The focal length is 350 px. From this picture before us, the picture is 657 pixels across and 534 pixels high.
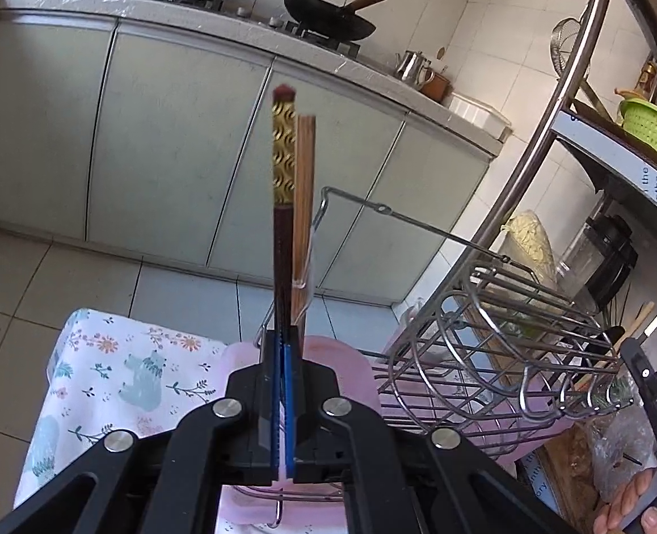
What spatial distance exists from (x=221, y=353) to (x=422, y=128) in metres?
0.844

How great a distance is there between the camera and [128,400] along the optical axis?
241 millimetres

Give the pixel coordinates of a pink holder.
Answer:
[336, 357]

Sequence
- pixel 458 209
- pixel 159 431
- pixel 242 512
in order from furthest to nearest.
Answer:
pixel 458 209 > pixel 159 431 > pixel 242 512

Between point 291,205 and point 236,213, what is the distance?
0.892 m

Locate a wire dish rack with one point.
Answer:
(506, 357)

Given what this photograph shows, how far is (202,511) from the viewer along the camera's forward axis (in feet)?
0.157

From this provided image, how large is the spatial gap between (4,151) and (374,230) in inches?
45.59

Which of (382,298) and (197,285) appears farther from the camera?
(382,298)

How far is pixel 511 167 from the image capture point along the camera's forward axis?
974 millimetres

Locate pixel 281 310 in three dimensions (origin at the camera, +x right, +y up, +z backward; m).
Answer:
(-0.016, -0.016, -0.123)

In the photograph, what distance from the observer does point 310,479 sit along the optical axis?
0.070m

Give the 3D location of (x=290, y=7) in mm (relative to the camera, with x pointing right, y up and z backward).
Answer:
(-87, 788, -844)

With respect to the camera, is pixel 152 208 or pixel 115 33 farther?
pixel 152 208

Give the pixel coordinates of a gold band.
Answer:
[282,158]

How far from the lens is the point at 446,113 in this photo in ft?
2.926

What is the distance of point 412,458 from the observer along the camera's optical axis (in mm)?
72

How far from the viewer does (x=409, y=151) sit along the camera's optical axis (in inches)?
37.45

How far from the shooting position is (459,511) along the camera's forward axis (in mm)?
50

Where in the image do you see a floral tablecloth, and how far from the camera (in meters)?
[121,385], 0.247 meters

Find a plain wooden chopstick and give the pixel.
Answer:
[304,192]

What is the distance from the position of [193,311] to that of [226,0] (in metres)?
1.112
